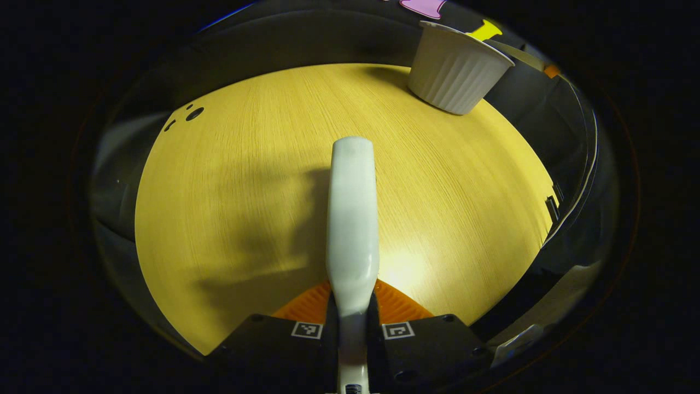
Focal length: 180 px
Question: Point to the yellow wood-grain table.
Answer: column 229, row 180

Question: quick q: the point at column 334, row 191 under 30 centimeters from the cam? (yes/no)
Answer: Yes

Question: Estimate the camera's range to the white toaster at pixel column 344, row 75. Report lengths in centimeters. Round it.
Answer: No white toaster visible

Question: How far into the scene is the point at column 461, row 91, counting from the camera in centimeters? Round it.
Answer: 22 centimeters

